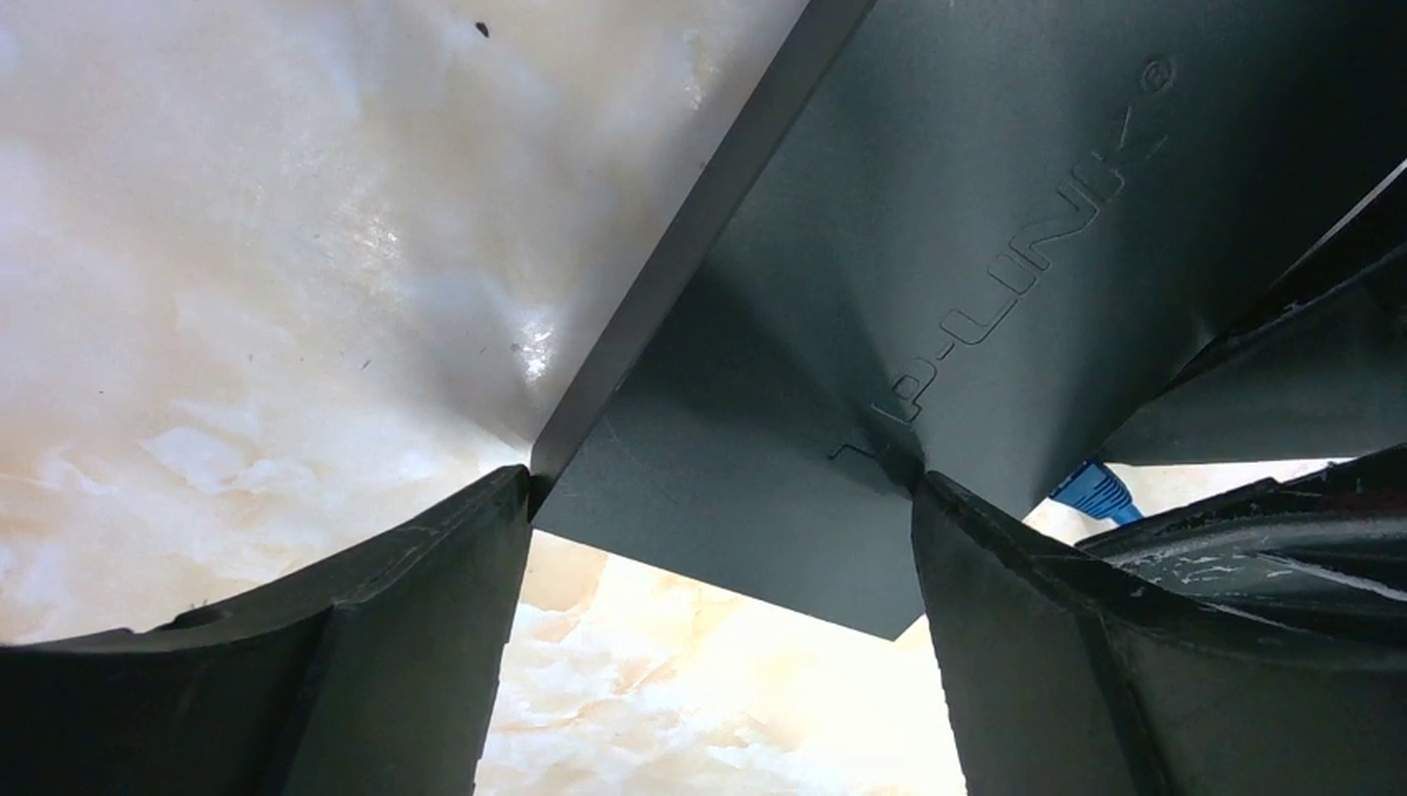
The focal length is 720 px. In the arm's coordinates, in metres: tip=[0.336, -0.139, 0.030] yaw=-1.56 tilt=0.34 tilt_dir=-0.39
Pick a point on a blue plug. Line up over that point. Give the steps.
Blue plug: pixel (1092, 490)
Spot straight below the gripper: (715, 491)
Offset right in the image ≈ 0.092 m
Offset up in the image ≈ -0.013 m
Image right, in the arm's axes = (cos(yaw), sin(yaw)) = (cos(-1.56), sin(-1.56)) = (0.011, -1.000)
Image up, in the arm's axes = (-sin(yaw), cos(yaw)) = (1.000, 0.011)
Move = offset right × image right + offset up × image up = 0.092 × (0.011, -1.000) + (-0.013) × (1.000, 0.011) = (-0.012, -0.092) m
Target = tip + move = (0.336, -0.139) + (-0.012, -0.092) = (0.324, -0.231) m
Length of the move = √((-0.012)² + (-0.092)²) = 0.093 m
Already lined up (within 0.02 m)? 0.093 ≥ 0.02, so no
